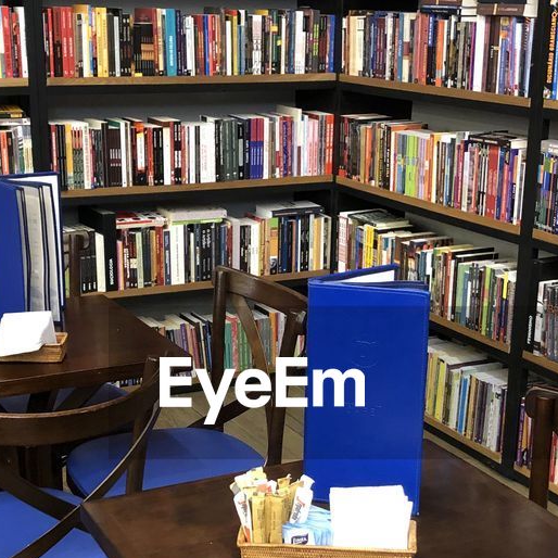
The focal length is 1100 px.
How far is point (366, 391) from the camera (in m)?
1.524
